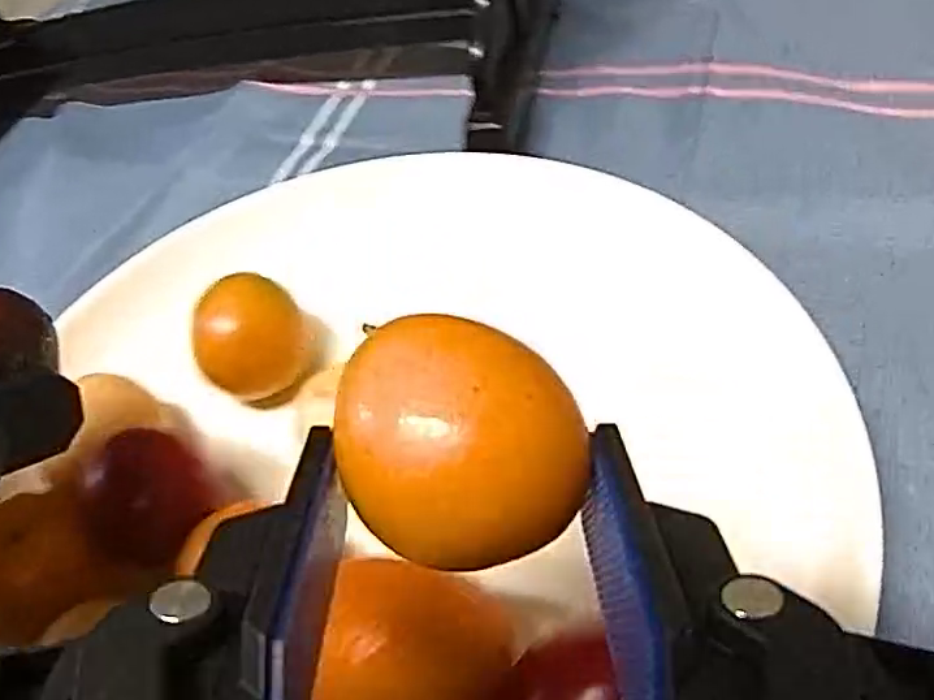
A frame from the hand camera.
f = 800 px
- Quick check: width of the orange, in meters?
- about 0.034 meters
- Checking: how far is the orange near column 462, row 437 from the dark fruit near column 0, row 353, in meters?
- about 0.101 meters
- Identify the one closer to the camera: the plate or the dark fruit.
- the dark fruit
